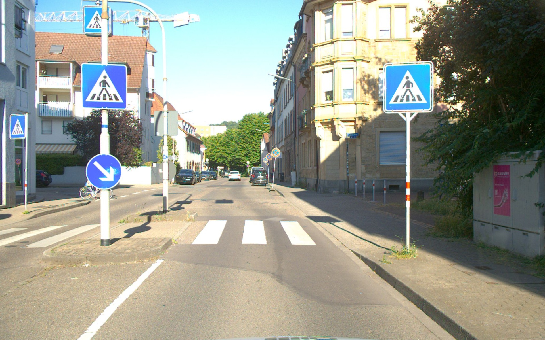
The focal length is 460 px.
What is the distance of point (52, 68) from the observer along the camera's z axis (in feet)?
157

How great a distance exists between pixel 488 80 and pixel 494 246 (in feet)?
10.2

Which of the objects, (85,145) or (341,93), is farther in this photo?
(85,145)

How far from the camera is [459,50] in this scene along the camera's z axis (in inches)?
380

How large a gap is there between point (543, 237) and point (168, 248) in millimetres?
6205

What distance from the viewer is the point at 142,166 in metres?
44.7

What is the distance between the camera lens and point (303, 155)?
36.2 metres

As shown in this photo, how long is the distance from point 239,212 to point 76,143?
1431 inches

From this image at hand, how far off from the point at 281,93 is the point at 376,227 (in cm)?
4543

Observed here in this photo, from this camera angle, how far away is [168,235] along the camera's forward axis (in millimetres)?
10526

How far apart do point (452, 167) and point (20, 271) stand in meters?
8.29

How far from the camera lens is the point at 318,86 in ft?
87.1

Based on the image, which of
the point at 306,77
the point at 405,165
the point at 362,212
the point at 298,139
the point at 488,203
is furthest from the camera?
the point at 298,139

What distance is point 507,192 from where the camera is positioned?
792 cm

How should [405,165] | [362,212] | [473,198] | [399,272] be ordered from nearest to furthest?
[399,272] → [473,198] → [362,212] → [405,165]

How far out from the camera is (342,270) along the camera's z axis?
711cm

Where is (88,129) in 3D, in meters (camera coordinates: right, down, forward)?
(-17.11, -3.31, 41.66)

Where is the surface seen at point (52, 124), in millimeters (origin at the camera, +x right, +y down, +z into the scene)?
(-22760, -4105, 46388)

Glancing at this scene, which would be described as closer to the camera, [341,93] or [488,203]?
[488,203]

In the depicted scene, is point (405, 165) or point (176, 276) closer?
point (176, 276)

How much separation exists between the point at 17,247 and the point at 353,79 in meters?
19.7

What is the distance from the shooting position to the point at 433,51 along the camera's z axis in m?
8.68

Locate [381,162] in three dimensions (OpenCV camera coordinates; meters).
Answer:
(5.91, -0.26, 26.04)
